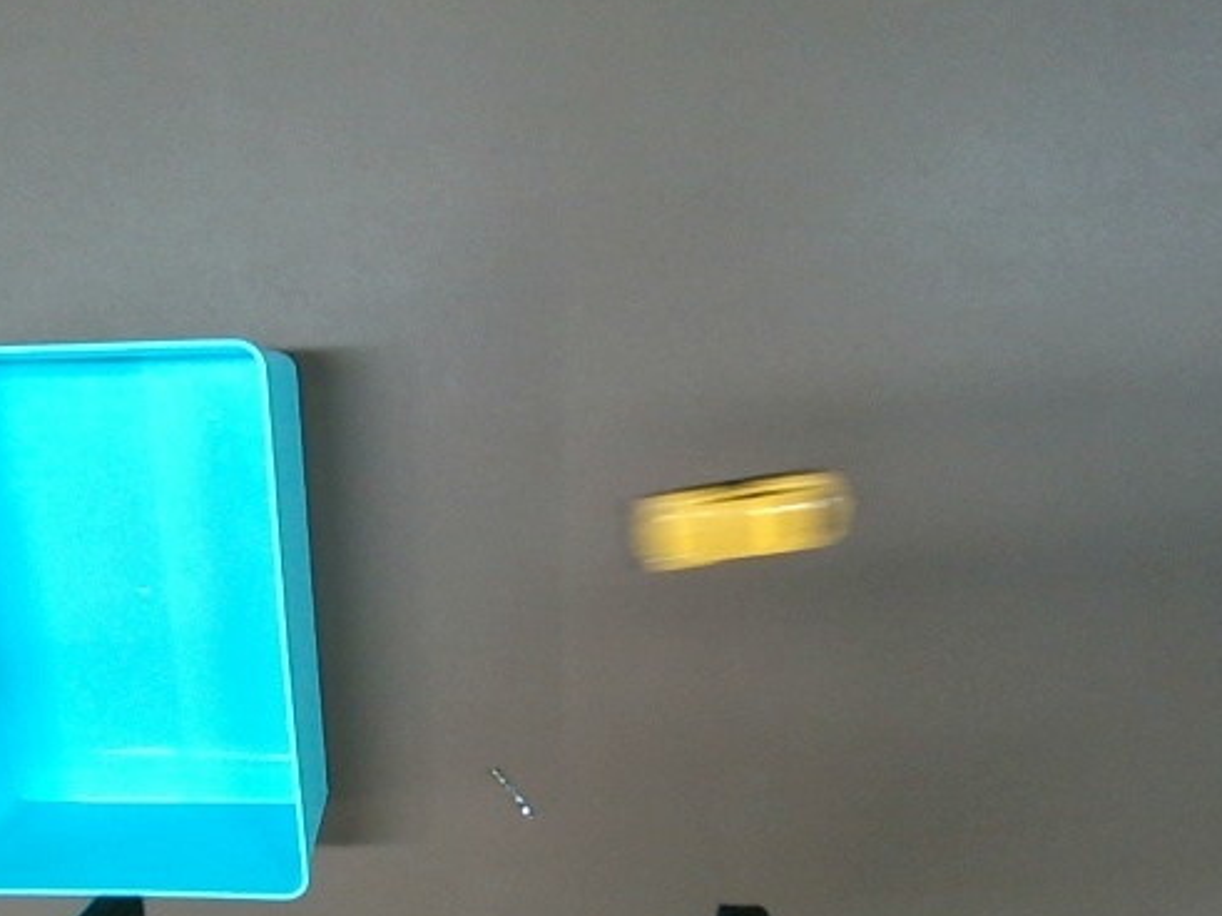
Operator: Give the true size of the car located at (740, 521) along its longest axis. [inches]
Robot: 5.1in
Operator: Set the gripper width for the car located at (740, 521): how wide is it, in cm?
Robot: 4.5cm
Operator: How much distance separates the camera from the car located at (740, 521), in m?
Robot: 0.551m
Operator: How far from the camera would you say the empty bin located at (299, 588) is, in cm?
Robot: 53.8cm
